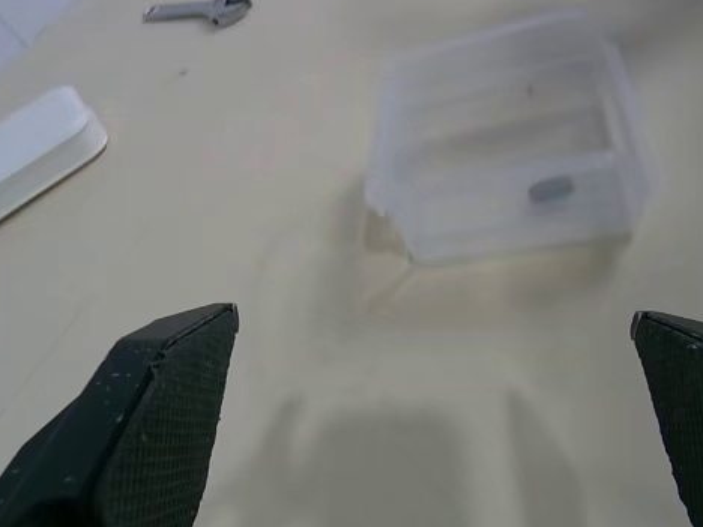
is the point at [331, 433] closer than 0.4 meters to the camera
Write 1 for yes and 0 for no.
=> 1
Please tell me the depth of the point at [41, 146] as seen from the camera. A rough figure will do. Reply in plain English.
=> Relative to the camera, the point at [41, 146] sits at a depth of 0.39 meters.
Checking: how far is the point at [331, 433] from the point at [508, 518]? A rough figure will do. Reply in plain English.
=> The estimated distance from the point at [508, 518] to the point at [331, 433] is 0.07 meters.
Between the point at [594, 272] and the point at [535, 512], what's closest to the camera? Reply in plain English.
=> Of the point at [594, 272] and the point at [535, 512], the shallower in depth is the point at [535, 512].
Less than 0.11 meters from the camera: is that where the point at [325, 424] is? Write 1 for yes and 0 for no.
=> 0
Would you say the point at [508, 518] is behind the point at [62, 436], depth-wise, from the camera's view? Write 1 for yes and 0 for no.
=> 1
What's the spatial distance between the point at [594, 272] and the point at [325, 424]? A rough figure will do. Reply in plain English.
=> A straight line from the point at [594, 272] to the point at [325, 424] would be 0.12 meters long.
